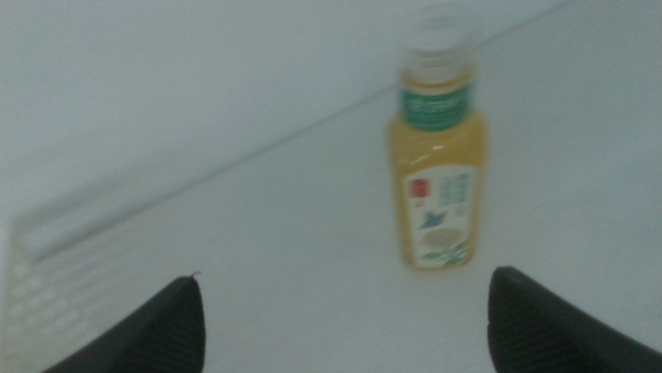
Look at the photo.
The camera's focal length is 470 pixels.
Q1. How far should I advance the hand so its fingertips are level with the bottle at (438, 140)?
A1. About 16.4 cm

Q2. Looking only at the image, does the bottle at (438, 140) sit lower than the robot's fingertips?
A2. No

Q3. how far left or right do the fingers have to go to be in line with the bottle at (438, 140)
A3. Right: 5.9 cm

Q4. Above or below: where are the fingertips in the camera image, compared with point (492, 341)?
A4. Above

